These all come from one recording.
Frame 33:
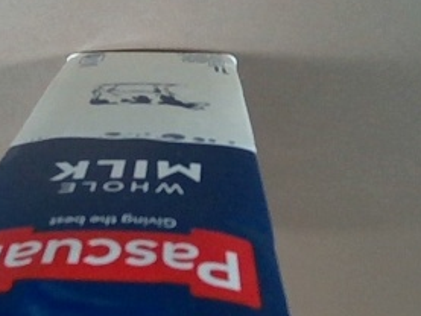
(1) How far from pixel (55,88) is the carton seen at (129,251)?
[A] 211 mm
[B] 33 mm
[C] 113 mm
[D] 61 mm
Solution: C
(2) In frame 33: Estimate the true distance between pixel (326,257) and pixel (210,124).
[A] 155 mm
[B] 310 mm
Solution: A
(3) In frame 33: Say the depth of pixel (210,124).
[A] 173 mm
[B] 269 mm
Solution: A
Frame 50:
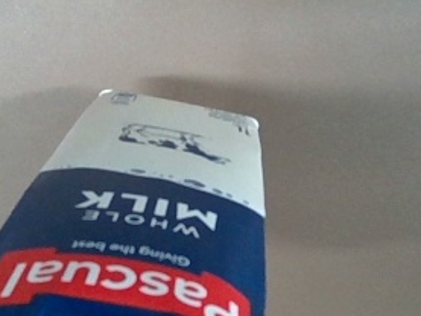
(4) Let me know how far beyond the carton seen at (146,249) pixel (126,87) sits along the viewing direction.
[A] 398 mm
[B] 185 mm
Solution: B
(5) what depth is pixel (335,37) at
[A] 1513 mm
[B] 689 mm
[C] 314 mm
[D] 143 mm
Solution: C
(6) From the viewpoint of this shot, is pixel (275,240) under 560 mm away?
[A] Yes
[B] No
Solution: A
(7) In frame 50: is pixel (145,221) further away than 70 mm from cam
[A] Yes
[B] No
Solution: A
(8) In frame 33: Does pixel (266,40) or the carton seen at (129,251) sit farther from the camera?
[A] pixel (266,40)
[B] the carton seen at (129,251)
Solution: A
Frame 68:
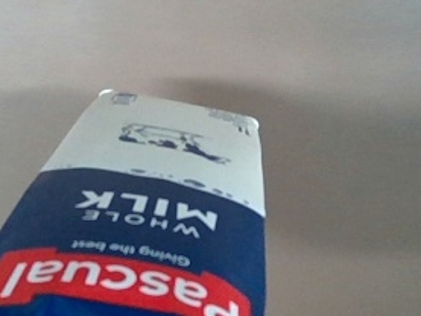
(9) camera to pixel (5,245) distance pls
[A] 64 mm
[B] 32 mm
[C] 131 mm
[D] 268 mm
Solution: C
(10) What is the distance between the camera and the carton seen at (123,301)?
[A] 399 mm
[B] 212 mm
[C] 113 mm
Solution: C
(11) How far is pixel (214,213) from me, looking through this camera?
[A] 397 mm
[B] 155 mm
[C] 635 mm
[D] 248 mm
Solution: B
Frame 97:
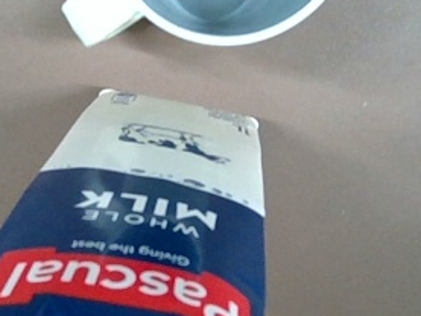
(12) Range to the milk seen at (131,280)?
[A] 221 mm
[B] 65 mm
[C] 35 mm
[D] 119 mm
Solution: D
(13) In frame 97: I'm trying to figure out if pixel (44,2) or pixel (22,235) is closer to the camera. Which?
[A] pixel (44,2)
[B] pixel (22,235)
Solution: B
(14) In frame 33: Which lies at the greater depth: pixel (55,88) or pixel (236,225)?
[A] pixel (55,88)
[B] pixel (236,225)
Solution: A
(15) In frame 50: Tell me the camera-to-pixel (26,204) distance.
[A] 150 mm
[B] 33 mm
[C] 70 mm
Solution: A
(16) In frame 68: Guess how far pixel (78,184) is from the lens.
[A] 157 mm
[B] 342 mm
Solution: A
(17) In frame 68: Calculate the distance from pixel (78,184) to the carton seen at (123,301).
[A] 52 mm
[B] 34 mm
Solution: A
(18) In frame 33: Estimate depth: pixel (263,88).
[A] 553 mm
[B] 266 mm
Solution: B
